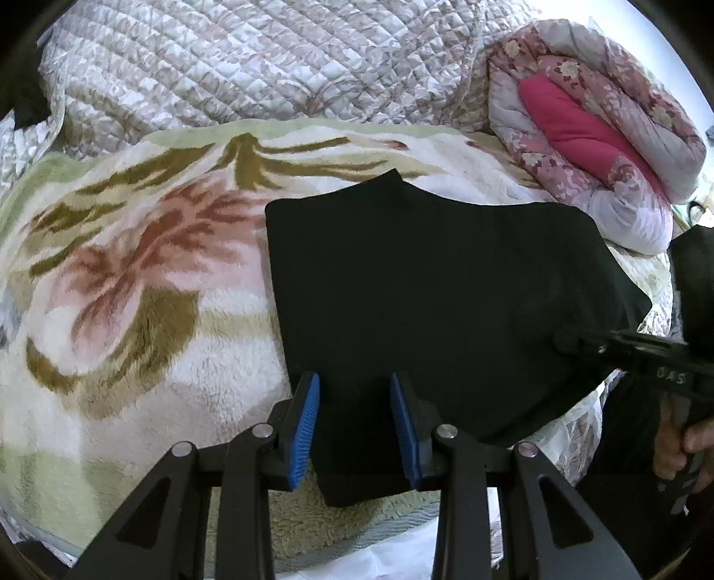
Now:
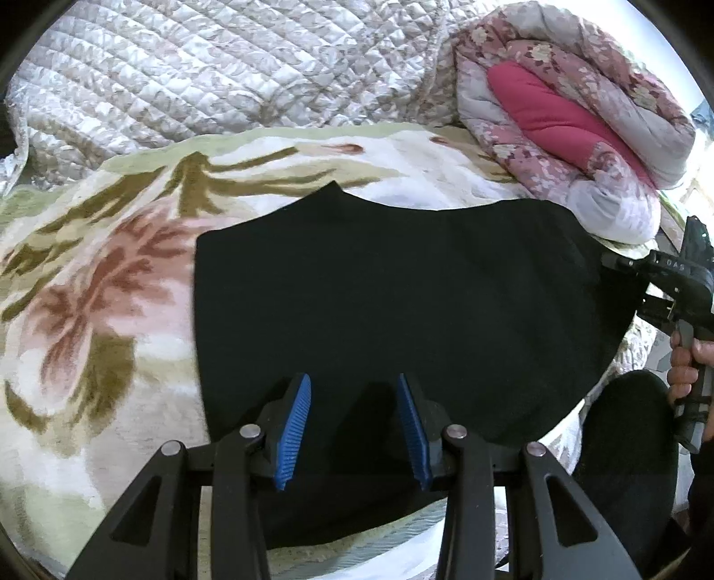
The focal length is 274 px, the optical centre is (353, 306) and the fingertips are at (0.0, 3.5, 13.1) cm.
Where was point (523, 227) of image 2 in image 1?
[557, 228]
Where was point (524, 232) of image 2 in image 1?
[556, 231]
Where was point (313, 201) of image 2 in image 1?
[375, 185]
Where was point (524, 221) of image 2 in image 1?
[557, 223]
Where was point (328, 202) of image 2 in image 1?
[391, 188]
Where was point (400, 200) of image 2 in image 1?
[448, 194]
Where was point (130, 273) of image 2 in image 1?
[191, 233]
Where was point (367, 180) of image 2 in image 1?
[417, 173]
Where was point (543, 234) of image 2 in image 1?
[572, 234]
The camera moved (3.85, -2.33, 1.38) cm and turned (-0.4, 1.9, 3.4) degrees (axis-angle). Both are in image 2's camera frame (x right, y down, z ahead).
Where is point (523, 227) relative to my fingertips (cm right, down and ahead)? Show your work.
Same point in image 1: (557, 228)
Lens distortion: too large to triangulate
Depth by eye ≈ 21.9 cm
Right of the camera ≈ 16.4 cm
Down from the camera ≈ -7.5 cm
Offset = (right, down, depth) − fingertips = (16.4, -7.5, 21.9) − (0.0, 3.5, 13.1) = (16.4, -11.0, 8.8) cm
Would the fingertips close on that exact spot? no
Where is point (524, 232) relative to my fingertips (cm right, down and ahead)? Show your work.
Same point in image 1: (556, 231)
Lens distortion: too large to triangulate
Depth by eye ≈ 21.6 cm
Right of the camera ≈ 16.2 cm
Down from the camera ≈ -6.9 cm
Offset = (right, down, depth) − fingertips = (16.2, -6.9, 21.6) − (0.0, 3.5, 13.1) = (16.2, -10.4, 8.5) cm
Would the fingertips close on that exact spot? no
